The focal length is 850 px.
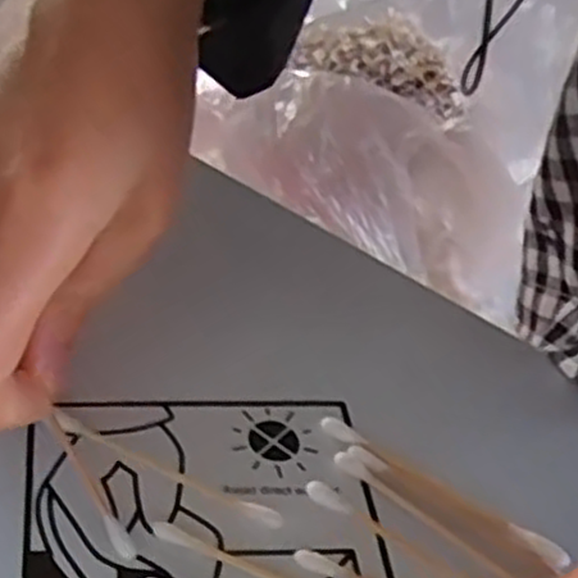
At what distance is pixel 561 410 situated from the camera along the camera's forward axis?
0.269 metres

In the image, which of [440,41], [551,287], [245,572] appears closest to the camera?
[245,572]

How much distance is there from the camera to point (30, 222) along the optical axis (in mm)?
183

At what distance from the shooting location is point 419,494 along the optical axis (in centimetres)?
23.1

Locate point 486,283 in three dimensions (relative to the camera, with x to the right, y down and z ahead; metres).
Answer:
(0.184, -0.003, 0.839)

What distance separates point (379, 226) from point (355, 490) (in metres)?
0.491

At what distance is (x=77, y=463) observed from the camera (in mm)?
222

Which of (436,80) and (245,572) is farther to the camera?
(436,80)

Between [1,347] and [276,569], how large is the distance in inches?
3.43

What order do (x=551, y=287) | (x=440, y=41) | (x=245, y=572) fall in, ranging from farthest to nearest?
(x=440, y=41) > (x=551, y=287) > (x=245, y=572)

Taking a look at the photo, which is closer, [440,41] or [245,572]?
[245,572]

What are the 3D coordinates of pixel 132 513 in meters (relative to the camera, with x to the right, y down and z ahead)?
(-0.040, 0.058, 0.213)

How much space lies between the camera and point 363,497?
22.8cm

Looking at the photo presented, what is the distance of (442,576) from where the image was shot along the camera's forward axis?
21.1 cm

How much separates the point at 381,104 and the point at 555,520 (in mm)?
461

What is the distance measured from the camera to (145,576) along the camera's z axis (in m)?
0.199

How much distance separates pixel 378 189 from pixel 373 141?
0.040 metres

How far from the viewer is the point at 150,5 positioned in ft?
0.725

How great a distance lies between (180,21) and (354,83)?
0.430 meters

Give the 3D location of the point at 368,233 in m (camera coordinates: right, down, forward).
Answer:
(0.063, -0.043, 0.711)

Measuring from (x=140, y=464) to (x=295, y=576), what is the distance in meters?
0.051

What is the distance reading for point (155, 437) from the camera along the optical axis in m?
0.233
